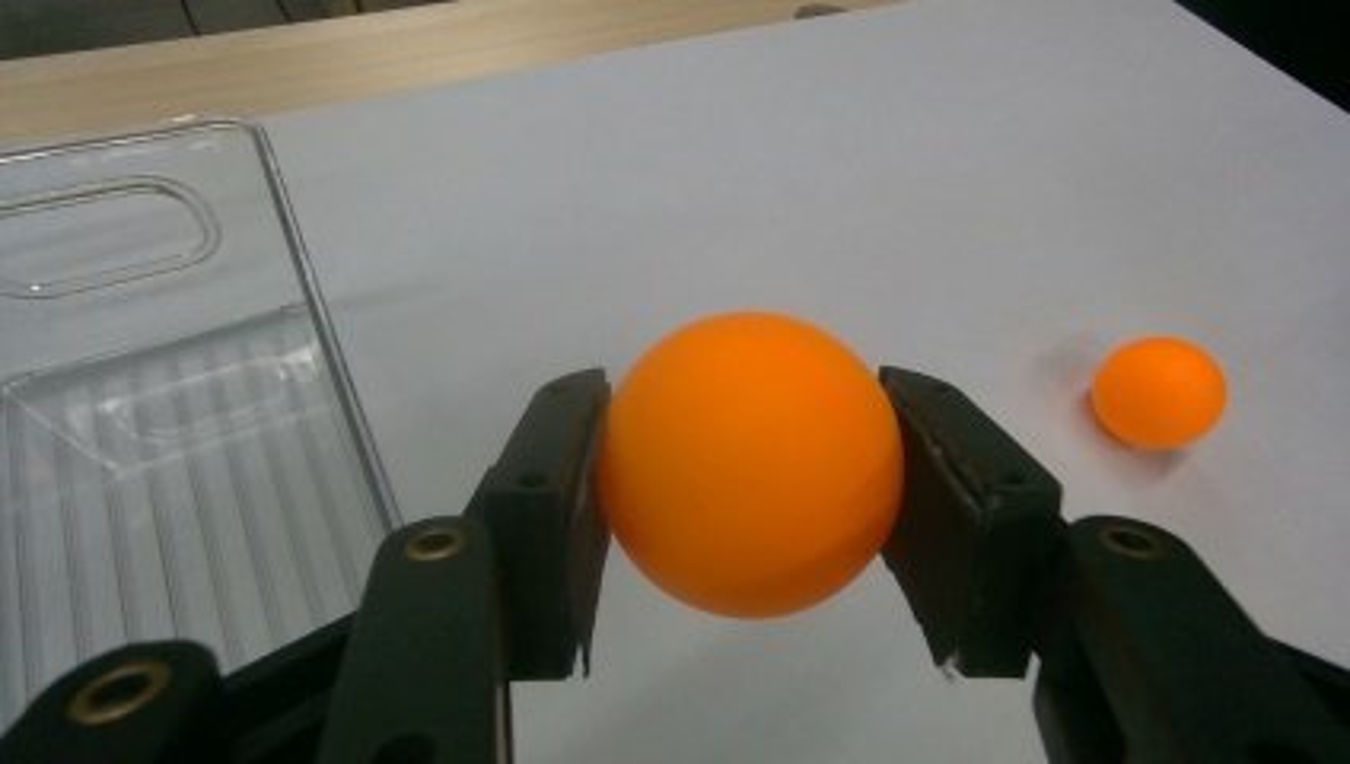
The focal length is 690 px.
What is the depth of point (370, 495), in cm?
20.6
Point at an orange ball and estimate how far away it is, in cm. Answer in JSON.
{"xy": [753, 456], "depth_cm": 6.8}
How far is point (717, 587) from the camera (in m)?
0.076
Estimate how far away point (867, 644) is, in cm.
20.3
